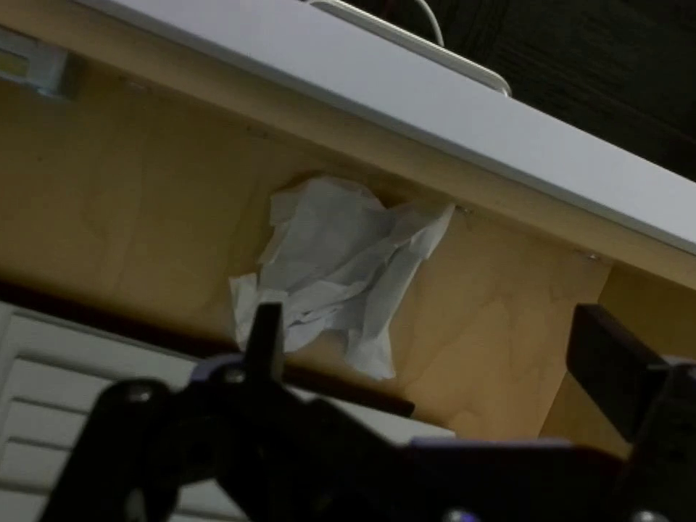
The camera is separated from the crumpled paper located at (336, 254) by 0.246 m.
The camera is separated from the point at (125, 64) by 0.147 m.
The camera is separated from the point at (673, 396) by 0.106 m.
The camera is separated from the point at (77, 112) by 0.213 m.
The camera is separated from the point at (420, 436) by 0.294 m.
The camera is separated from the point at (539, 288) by 0.310 m.
